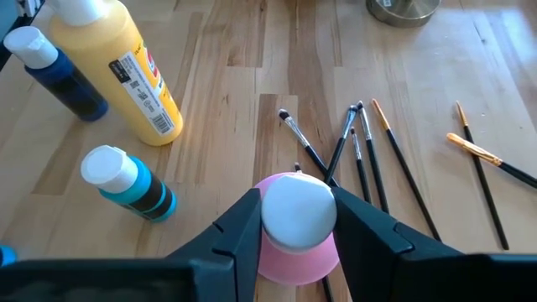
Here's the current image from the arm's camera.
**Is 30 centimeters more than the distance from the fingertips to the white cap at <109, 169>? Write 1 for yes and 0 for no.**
1

